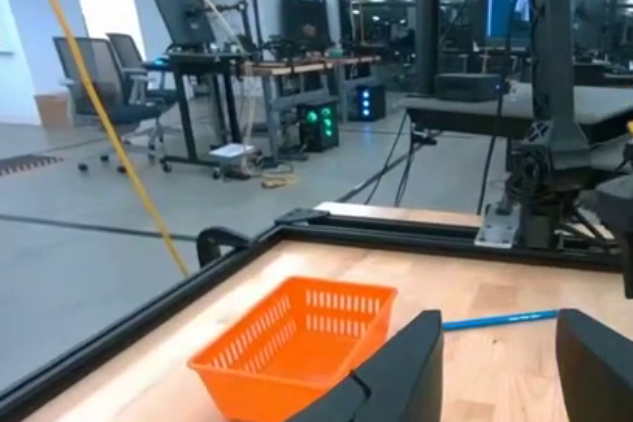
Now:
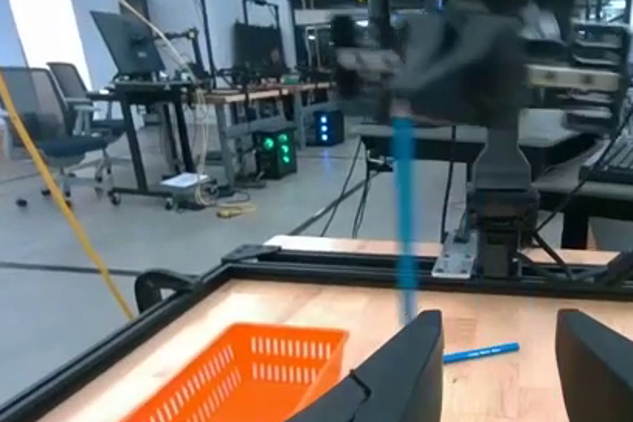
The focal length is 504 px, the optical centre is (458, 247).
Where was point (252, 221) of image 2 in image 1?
[295, 191]
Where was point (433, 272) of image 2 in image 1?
[476, 241]
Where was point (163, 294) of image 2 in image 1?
[222, 250]
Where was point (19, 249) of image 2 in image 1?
[81, 210]
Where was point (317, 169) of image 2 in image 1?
[358, 144]
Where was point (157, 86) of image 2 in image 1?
[208, 57]
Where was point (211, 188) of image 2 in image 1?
[257, 159]
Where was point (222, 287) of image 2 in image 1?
[275, 248]
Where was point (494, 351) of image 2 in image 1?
[533, 317]
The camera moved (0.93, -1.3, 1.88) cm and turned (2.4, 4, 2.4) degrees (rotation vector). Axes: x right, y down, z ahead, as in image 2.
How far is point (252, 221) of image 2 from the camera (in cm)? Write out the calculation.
In image 1: (295, 191)
Lens distortion: small
With the camera's turn undone = (295, 191) rotated by (-2.4, -4, -2.4) degrees = (254, 219)
Disparity in x = 254 - 252 = 2 px, too small to triangulate
Estimated depth: about 357.2 cm
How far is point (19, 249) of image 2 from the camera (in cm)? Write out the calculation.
In image 1: (81, 210)
Lens distortion: too large to triangulate
Estimated depth: about 312.7 cm
